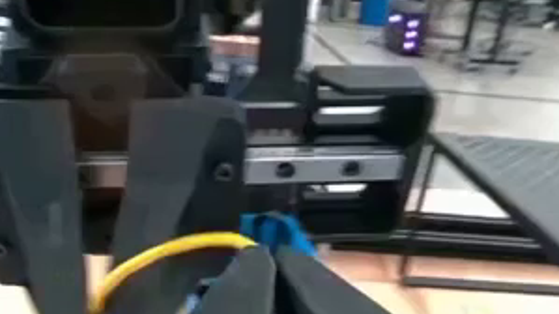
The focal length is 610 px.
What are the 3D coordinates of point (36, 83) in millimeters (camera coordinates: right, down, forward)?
(-68, -21, 165)

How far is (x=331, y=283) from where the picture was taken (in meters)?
0.09

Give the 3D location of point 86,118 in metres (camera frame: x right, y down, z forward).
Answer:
(-0.056, -0.011, 0.171)

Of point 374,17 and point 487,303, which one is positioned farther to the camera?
point 374,17

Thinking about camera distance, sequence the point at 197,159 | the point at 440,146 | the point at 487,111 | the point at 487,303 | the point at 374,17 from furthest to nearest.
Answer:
1. the point at 374,17
2. the point at 487,111
3. the point at 487,303
4. the point at 440,146
5. the point at 197,159

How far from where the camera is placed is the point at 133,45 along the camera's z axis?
0.568ft

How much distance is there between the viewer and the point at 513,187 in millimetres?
442

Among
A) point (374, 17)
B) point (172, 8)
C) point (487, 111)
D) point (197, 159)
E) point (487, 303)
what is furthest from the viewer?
point (374, 17)

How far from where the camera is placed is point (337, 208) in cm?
20.0

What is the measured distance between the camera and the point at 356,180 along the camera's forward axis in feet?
0.60

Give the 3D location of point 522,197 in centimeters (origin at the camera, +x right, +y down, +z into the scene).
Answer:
(16.3, 2.7, 42.8)

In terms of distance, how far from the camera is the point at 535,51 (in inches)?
210.98

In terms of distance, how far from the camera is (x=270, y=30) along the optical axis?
0.55 meters

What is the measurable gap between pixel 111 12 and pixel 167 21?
1.6 cm

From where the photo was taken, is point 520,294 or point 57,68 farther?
point 520,294

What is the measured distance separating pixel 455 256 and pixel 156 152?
1.884 ft

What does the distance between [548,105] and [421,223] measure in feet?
14.38

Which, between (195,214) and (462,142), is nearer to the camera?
(195,214)

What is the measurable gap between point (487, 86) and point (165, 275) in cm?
506.2

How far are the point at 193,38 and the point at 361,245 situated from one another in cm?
50.8

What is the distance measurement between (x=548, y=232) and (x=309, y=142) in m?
0.25

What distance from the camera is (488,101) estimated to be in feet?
15.12

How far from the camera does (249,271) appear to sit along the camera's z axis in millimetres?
92
